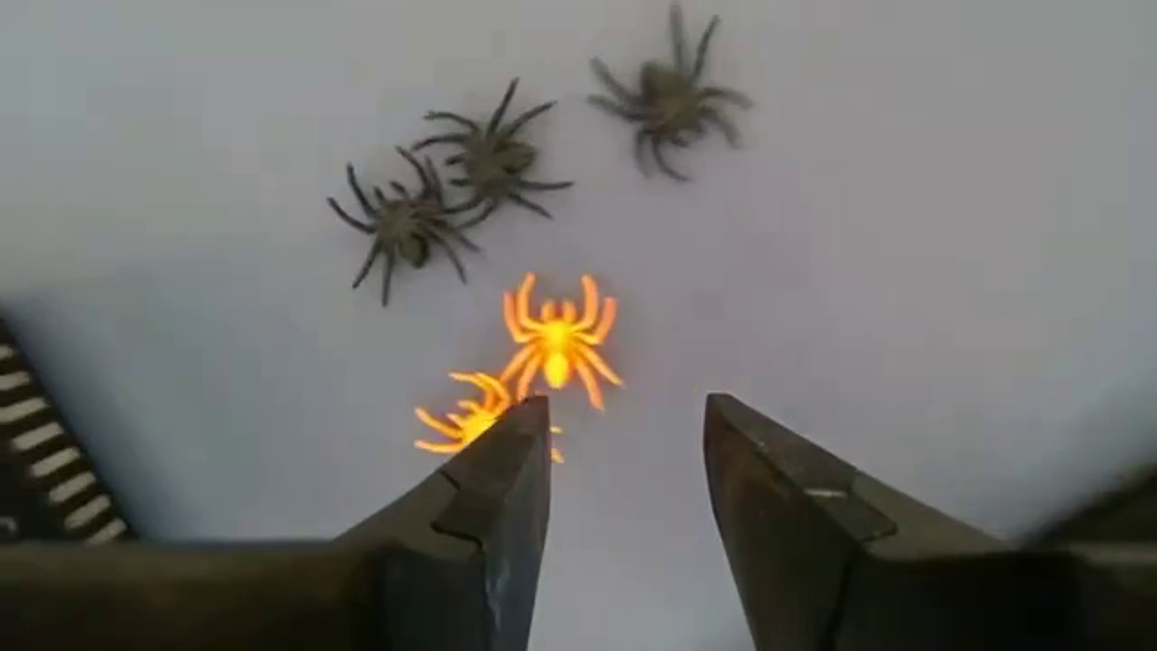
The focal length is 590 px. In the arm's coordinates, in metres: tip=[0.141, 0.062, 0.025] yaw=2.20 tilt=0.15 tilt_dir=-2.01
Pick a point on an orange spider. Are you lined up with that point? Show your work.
Orange spider: pixel (561, 340)
Going straight down, the gripper lands at: (631, 372)
Offset right in the picture ≈ -0.017 m
Offset up in the picture ≈ 0.009 m
Picture right, in the arm's axes = (cos(yaw), sin(yaw)) = (cos(2.20), sin(2.20)) = (-0.589, 0.808)
Picture up, in the arm's axes = (-sin(yaw), cos(yaw)) = (-0.808, -0.589)
Move = offset right * picture right + offset up * picture up = -0.017 * (-0.589, 0.808) + 0.009 * (-0.808, -0.589) = (0.003, -0.019) m
New position = tip + move = (0.141, 0.062) + (0.003, -0.019) = (0.144, 0.043) m
Distance to move = sqrt(0.003^2 + (-0.019)^2) = 0.019 m
Lined up (within 0.02 m)? 0.019 < 0.02, so yes
